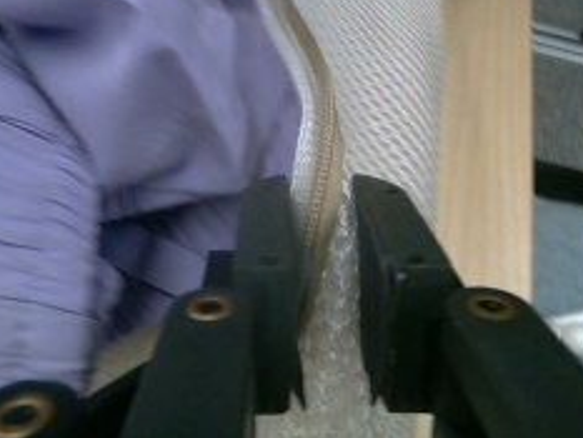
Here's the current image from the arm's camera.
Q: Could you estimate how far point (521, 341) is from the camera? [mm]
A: approx. 64 millimeters
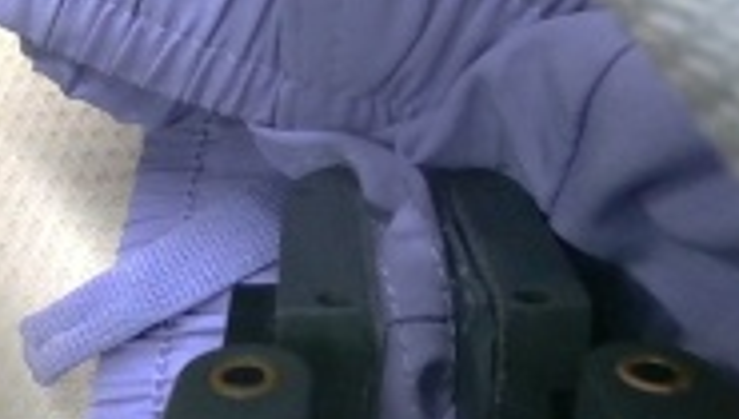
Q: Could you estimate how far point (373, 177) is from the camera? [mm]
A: approx. 96 millimeters
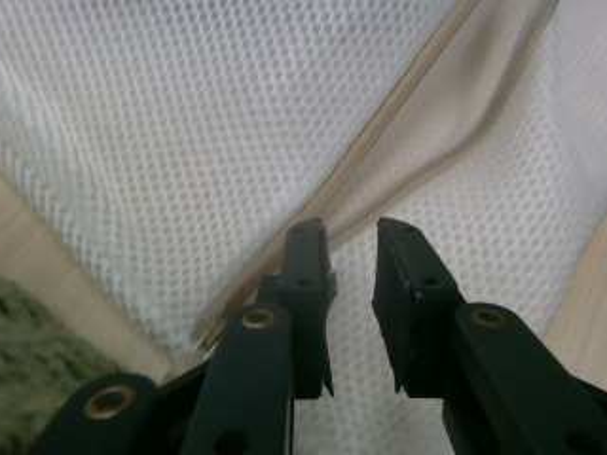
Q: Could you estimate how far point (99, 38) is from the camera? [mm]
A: approx. 157 millimeters
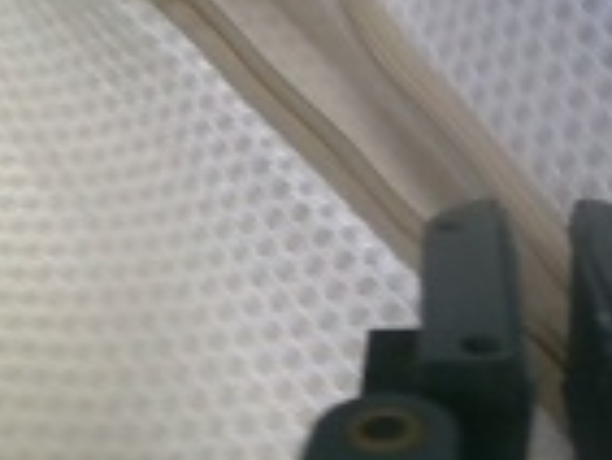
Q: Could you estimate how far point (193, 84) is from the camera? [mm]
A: approx. 150 millimeters
